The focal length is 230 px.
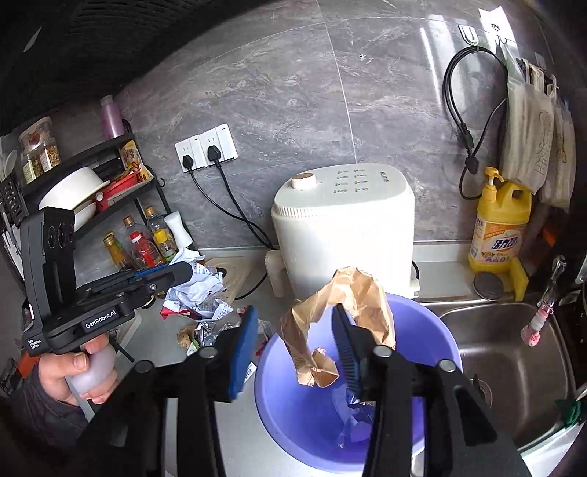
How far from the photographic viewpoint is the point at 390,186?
26.2 cm

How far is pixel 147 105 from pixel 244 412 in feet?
2.502

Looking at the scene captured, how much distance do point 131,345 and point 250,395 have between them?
0.389 m

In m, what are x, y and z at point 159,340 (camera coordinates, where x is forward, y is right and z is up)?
(0.460, -0.335, -0.221)

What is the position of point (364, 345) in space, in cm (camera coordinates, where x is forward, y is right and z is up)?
(8.2, 2.9, -3.8)

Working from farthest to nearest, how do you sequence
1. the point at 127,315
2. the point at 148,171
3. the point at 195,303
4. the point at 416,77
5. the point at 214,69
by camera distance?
the point at 148,171, the point at 214,69, the point at 416,77, the point at 195,303, the point at 127,315

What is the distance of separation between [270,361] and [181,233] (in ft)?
1.681

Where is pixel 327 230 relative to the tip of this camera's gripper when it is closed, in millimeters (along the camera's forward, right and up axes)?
(129, 39, 61)

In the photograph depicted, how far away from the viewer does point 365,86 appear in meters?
0.323

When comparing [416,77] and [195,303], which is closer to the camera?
[195,303]

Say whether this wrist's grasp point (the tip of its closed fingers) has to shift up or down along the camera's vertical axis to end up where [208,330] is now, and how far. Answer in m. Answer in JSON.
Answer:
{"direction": "down", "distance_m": 0.115}

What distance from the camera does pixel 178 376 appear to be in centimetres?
6.4

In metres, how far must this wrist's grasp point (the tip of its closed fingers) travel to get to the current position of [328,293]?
0.024

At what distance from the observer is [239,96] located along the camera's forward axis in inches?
15.37

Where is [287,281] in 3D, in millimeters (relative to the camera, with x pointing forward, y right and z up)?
(459, -13, -60)

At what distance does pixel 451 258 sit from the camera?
45.4 cm

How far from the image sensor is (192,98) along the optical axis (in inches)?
16.02

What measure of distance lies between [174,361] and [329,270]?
0.393 meters

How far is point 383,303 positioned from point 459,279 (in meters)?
0.415

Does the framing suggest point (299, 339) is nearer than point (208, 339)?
Yes

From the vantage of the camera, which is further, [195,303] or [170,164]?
[170,164]

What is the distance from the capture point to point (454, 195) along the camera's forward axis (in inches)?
15.21

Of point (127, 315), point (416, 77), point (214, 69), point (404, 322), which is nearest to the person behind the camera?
point (127, 315)

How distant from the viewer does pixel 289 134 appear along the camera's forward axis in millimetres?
423

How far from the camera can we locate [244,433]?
0.858 feet

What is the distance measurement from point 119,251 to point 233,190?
0.374 meters

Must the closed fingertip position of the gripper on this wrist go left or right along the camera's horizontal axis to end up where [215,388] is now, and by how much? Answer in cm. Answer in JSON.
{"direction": "left", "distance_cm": 2.8}
